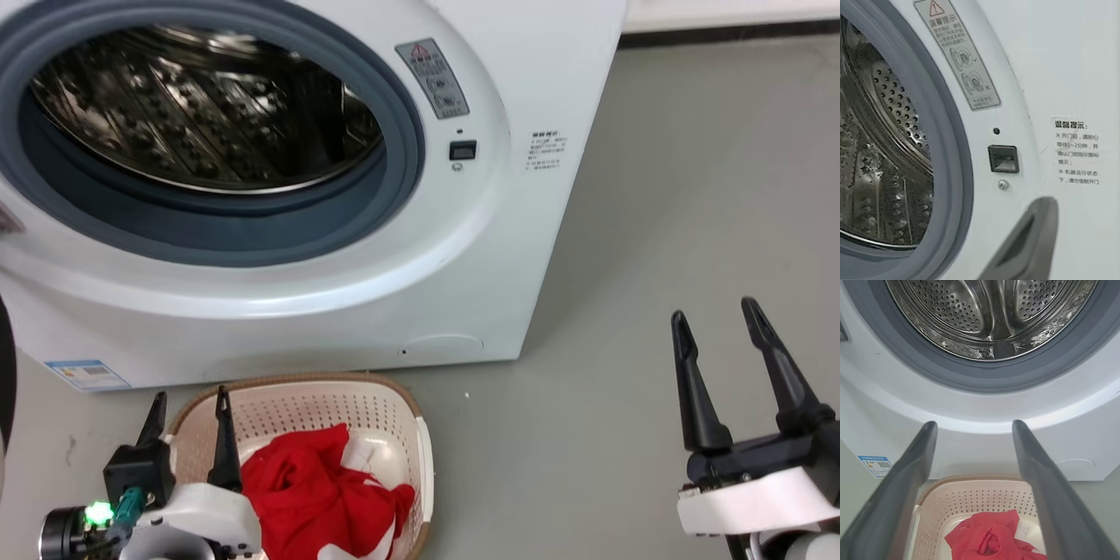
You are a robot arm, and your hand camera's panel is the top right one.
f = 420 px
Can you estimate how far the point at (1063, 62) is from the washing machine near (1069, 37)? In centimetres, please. 1.6 cm
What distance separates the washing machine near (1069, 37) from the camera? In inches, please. 10.3 in
